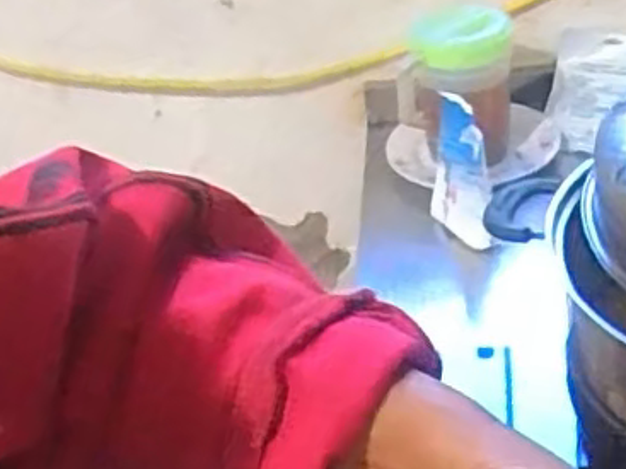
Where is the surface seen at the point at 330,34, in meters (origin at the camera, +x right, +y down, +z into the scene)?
(0.022, -0.235, 1.112)

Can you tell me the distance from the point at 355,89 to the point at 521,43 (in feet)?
0.70

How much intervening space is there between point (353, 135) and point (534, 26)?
10.67 inches

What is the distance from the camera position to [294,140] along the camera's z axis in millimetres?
1259

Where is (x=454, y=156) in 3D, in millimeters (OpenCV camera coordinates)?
(139, -77, 913)

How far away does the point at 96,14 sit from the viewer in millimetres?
1165

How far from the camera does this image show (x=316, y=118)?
1.23 m

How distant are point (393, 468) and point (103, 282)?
0.14 metres

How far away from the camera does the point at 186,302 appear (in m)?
0.37

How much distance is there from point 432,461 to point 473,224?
2.074 feet

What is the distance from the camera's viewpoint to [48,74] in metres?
1.23

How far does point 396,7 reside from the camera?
1083mm

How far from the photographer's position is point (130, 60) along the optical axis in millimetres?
1196

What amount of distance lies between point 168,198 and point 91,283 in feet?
0.15

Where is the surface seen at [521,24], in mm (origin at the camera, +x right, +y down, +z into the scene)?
(253, -255, 1122)

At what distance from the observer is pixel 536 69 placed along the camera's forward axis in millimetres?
1157

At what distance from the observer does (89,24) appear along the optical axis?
1176mm
